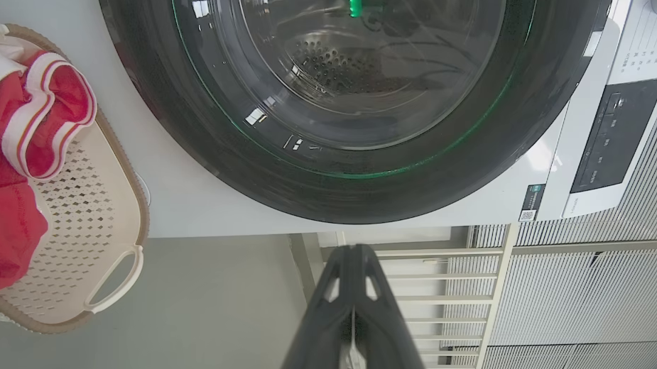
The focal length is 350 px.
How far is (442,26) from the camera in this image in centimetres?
38.5

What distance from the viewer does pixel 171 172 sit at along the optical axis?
0.508m

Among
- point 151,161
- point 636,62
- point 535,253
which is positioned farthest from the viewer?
point 535,253

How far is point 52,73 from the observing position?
0.375 m

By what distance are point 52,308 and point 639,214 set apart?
2061mm

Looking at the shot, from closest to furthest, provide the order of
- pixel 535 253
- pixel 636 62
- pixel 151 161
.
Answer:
1. pixel 636 62
2. pixel 151 161
3. pixel 535 253

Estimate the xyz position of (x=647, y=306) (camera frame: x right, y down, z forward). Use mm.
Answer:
(1788, 687, 1753)

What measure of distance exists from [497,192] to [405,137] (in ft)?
0.545

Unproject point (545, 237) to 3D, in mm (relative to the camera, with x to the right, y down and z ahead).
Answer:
(1063, 260, 1612)

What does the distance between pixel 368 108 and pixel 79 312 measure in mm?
400

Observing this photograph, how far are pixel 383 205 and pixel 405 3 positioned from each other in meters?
0.237

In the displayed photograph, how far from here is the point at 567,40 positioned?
0.309 meters

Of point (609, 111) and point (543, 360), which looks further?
point (543, 360)

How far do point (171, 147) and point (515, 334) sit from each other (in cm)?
224.6

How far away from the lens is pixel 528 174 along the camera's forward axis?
445 millimetres

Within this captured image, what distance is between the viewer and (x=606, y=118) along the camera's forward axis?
396 mm

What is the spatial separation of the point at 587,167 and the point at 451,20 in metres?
0.267

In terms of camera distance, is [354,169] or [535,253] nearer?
[354,169]

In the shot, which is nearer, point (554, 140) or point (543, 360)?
point (554, 140)

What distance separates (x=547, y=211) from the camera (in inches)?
18.88

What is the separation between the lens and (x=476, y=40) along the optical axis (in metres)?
0.368

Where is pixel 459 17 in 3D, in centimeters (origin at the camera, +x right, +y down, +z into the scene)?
(14.3, -18.2, 37.1)

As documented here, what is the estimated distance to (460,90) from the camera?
387 millimetres
